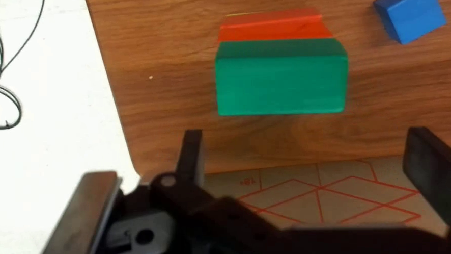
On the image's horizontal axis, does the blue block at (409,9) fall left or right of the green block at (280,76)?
right
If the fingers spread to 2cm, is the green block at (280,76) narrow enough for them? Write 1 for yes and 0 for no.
0
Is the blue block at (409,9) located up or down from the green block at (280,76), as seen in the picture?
up
